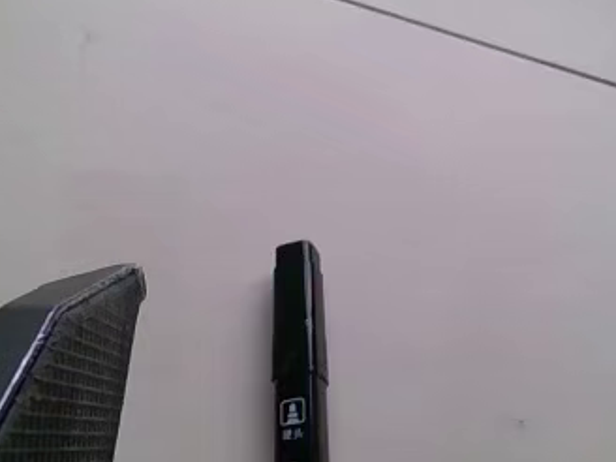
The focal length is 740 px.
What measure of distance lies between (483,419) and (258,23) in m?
0.13

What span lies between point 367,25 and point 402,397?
0.12m

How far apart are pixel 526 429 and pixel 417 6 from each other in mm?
138

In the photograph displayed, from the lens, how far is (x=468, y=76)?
218 mm

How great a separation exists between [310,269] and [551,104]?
0.10 meters

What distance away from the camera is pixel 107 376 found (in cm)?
8.6

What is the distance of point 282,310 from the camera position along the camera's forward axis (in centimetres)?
15.7

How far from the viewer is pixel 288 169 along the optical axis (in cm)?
18.9

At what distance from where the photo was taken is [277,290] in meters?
0.16

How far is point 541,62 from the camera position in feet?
0.75

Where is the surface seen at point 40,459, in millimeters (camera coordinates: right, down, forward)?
(-25, 21, 67)

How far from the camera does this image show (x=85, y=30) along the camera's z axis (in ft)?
0.69

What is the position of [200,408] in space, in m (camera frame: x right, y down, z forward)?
(-0.022, 0.036, 0.149)

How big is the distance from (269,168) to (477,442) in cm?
8.3

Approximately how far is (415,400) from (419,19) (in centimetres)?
12.6

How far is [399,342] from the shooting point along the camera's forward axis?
162 mm

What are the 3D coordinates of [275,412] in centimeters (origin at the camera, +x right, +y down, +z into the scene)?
(-0.7, 3.6, 14.7)

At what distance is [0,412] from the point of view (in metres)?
0.06
